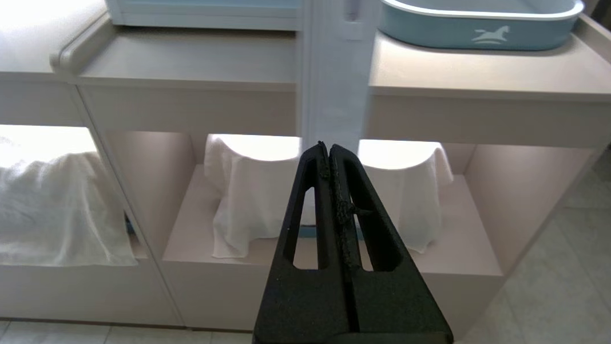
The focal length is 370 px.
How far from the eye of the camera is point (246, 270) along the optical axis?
89.2 centimetres

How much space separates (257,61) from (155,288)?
698 mm

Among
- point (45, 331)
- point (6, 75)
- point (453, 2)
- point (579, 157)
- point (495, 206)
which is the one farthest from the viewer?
point (45, 331)

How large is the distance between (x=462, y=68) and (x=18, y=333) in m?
1.425

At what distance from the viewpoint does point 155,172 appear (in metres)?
0.819

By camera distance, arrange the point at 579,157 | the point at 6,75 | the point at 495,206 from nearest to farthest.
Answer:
the point at 6,75 → the point at 579,157 → the point at 495,206

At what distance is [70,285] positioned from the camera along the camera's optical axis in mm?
966

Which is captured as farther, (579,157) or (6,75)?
(579,157)

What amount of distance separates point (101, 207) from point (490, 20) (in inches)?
34.01

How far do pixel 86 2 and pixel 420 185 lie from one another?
78.4cm

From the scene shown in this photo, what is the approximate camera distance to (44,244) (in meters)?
0.875

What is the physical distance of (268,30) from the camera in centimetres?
64.0

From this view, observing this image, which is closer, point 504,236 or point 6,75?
point 6,75

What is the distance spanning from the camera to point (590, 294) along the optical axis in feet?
4.253

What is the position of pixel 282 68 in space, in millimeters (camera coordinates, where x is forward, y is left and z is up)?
(554, 34, 152)

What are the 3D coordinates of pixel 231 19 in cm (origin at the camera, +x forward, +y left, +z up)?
(61.3, 12.1, 25.0)

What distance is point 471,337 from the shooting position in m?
1.171

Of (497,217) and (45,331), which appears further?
(45,331)

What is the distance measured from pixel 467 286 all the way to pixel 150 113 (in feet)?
2.659

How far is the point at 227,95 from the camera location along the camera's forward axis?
543mm

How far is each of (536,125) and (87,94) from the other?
681 millimetres

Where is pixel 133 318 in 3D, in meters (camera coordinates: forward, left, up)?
(1.103, 0.521, -0.442)

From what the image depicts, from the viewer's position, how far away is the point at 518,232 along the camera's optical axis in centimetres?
81.8
